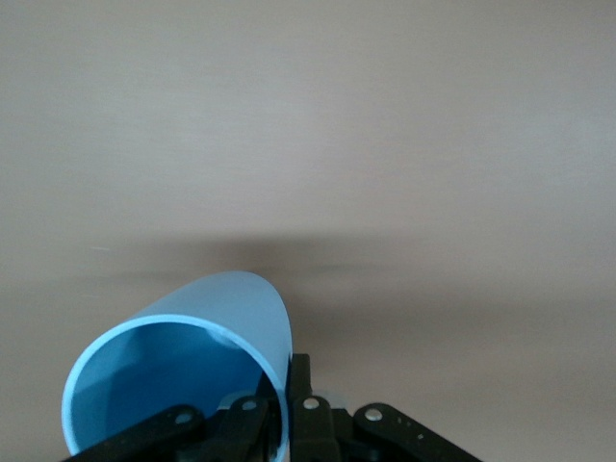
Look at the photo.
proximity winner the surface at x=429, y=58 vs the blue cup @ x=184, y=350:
blue cup @ x=184, y=350
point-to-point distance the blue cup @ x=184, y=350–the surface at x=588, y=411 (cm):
36.8
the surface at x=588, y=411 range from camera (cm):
34.4
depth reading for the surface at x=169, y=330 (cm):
21.0
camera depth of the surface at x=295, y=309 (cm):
28.2
